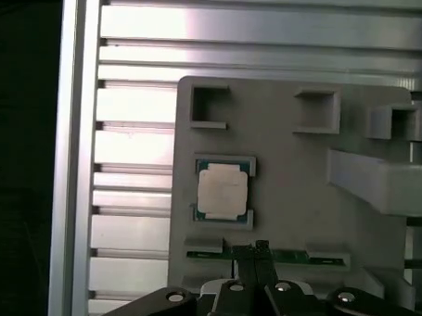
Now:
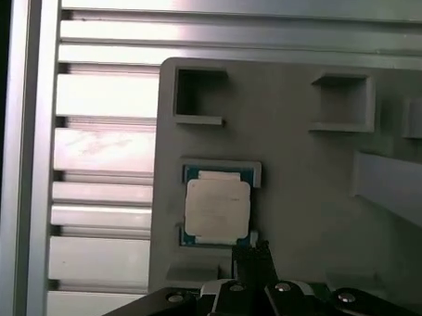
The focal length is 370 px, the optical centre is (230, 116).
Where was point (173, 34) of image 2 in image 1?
[187, 57]
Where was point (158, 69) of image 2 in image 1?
[175, 84]
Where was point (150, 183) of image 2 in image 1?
[170, 174]
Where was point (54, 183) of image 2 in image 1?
[94, 174]
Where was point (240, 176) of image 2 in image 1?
[240, 167]
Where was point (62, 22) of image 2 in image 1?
[101, 48]
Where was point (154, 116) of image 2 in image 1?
[173, 121]
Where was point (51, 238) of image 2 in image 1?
[92, 216]
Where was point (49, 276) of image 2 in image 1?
[91, 246]
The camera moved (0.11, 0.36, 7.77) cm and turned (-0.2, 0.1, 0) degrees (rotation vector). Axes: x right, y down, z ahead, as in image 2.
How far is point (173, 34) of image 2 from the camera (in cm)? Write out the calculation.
Same point in image 1: (187, 57)
Lens distortion: small
Without the rotation = (187, 57) rotated by (0.2, -0.1, 0) degrees = (186, 56)
Shift in y = 56 - 34 = 22 px
Pixels from centre = 56 - 116 = -60 px
Depth = (focal length * move down - pixels from centre * move ahead) / shift = (370 * 0.36 - (-60) * 7.77) / 22 = (133.2 - (-466.2)) / 22 = 599.4 / 22 = 27.2 cm
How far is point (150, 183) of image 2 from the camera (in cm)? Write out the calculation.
Same point in image 1: (170, 174)
Lens distortion: small
Without the rotation = (170, 174) rotated by (0.2, -0.1, 0) degrees = (169, 173)
Shift in x = 169 - 150 = 19 px
Pixels from centre = 169 - 230 = -61 px
Depth = (focal length * move right - pixels from centre * move ahead) / shift = (370 * 0.11 - (-61) * 7.77) / 19 = (40.7 - (-473.97)) / 19 = 514.67 / 19 = 27.1 cm
